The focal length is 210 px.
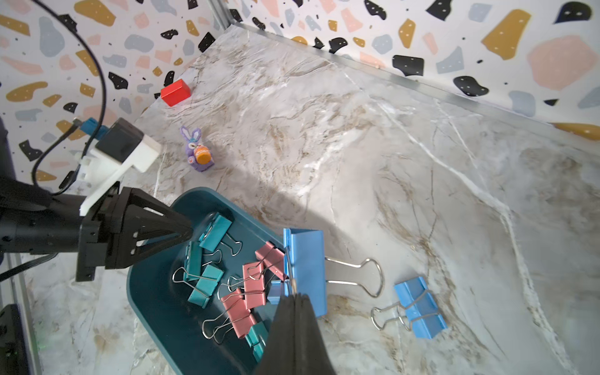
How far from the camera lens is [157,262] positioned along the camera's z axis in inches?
12.21

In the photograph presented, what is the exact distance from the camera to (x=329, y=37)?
0.440 m

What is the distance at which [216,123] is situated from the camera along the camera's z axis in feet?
1.461

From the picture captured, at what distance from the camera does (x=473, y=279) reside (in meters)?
0.234

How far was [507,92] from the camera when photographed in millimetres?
302

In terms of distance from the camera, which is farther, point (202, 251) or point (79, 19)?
point (79, 19)

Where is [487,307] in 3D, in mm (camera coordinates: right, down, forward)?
(204, 120, 223)

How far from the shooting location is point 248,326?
0.857 ft

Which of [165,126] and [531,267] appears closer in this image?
[531,267]

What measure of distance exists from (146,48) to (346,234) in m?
0.636

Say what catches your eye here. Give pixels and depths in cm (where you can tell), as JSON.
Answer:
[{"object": "small purple bunny toy", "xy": [198, 149], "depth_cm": 37.3}, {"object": "held blue clip", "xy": [305, 269]}]

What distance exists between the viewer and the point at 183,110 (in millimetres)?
491

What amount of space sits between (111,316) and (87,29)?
536 millimetres

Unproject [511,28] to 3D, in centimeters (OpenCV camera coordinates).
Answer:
(26.1, -17.7, 25.3)

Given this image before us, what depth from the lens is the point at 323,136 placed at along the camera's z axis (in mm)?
362

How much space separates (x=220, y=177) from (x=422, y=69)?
395 millimetres

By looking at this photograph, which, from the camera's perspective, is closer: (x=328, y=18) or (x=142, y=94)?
(x=328, y=18)

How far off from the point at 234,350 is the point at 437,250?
27.8 cm
